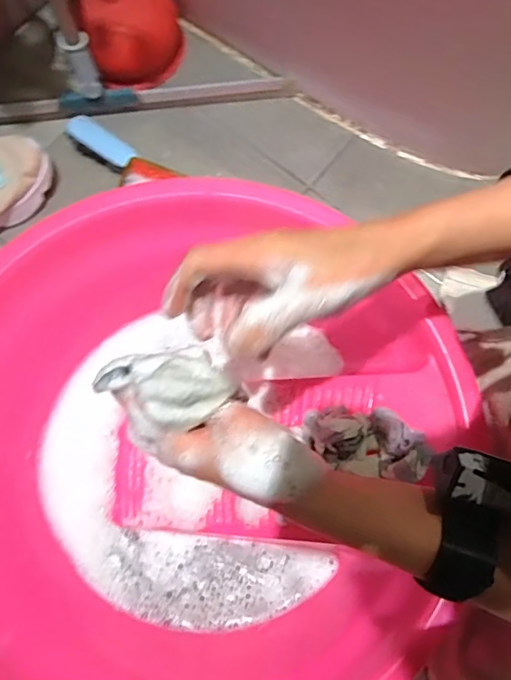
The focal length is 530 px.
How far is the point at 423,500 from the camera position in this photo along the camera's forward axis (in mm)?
324

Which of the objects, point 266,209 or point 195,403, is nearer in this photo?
point 195,403

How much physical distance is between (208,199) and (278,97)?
28.9 cm

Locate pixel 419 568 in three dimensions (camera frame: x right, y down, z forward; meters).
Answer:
(0.104, 0.141, 0.309)

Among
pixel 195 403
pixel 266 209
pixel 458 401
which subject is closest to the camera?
pixel 195 403

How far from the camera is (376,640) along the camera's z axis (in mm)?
436

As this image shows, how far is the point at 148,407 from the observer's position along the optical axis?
1.041 ft

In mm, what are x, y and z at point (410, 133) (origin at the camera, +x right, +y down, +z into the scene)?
(206, -261, 677)

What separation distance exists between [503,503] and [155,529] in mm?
367

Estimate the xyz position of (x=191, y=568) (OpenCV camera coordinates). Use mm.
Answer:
(-62, 244, 553)

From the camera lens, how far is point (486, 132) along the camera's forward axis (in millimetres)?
655

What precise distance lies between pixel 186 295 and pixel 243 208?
0.640 feet

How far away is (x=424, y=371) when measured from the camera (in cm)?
45.9

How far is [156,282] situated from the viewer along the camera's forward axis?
1.917 feet

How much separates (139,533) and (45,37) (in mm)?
661

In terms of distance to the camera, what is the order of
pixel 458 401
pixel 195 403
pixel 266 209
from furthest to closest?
1. pixel 266 209
2. pixel 458 401
3. pixel 195 403

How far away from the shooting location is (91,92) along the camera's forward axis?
689 millimetres

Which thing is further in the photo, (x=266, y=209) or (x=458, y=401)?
(x=266, y=209)

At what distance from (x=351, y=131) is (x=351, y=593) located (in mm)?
556

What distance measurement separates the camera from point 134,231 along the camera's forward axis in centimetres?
52.6

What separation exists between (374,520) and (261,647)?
269 mm

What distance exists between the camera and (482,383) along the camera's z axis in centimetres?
56.9
